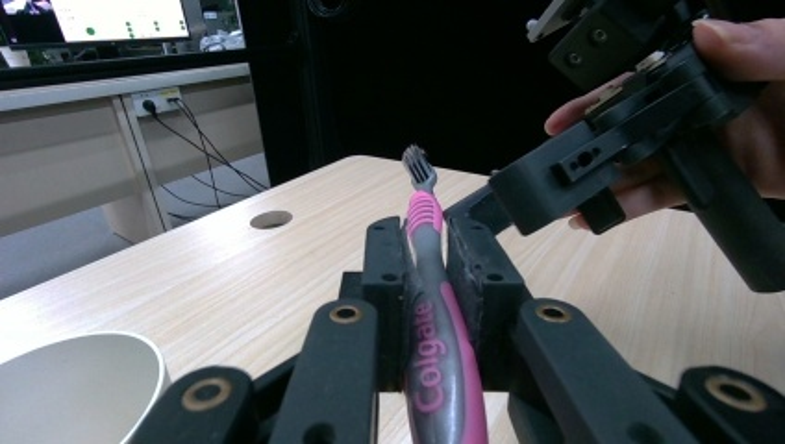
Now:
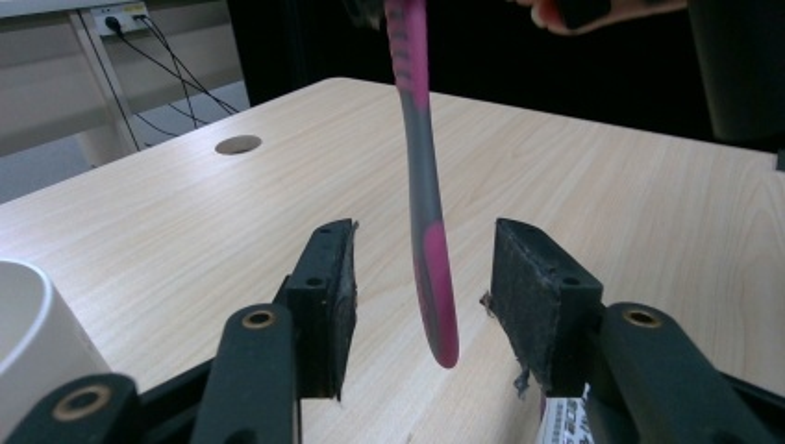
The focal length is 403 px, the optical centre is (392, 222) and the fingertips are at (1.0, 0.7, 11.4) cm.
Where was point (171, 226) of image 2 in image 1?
[215, 297]
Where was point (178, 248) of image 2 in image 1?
[223, 318]
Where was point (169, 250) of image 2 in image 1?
[215, 320]
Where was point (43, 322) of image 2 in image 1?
[161, 385]
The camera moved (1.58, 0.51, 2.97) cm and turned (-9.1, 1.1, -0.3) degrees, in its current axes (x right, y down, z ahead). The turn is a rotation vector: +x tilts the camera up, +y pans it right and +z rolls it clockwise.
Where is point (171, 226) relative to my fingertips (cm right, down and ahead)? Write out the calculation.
Match in image 1: (215, 297)
Lens distortion: small
Without the rotation = (215, 297) rotated by (9.1, -1.1, 0.3) degrees = (208, 232)
Parallax in x = 208 − 171 = 37 px
Pixels from centre = 208 − 392 = -184 px
Depth = (focal length × move right − pixels from centre × move ahead) ÷ parallax = (403 × 1.58 − (-184) × 2.97) ÷ 37 = (636.74 − (-546.48)) ÷ 37 = 1183.22 ÷ 37 = 32.0 cm
Right of the camera = (x − centre x) × depth ÷ focal length = (171 − 392) × 32.0 ÷ 403 = -17.5 cm
Down from the camera = (y − centre y) × depth ÷ focal length = (226 − 222) × 32.0 ÷ 403 = 0.3 cm
From the fingertips = (right, down, depth) − fingertips = (-17.5, 0.3, 32.0) − (1.0, 0.7, 11.4) = (-18.5, -0.4, 20.6) cm
If I closed now, would that point be between the fingertips? no
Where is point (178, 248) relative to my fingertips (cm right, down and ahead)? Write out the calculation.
Match in image 1: (223, 318)
Lens distortion: small
Without the rotation = (223, 318) rotated by (9.1, -1.1, 0.3) degrees = (218, 252)
Parallax in x = 218 − 178 = 40 px
Pixels from centre = 218 − 392 = -174 px
Depth = (focal length × move right − pixels from centre × move ahead) ÷ parallax = (403 × 1.58 − (-174) × 2.97) ÷ 40 = (636.74 − (-516.78)) ÷ 40 = 1153.52 ÷ 40 = 28.8 cm
Right of the camera = (x − centre x) × depth ÷ focal length = (178 − 392) × 28.8 ÷ 403 = -15.3 cm
Down from the camera = (y − centre y) × depth ÷ focal length = (248 − 222) × 28.8 ÷ 403 = 1.9 cm
From the fingertips = (right, down, depth) − fingertips = (-15.3, 1.9, 28.8) − (1.0, 0.7, 11.4) = (-16.3, 1.2, 17.4) cm
If I closed now, would that point be between the fingertips? no
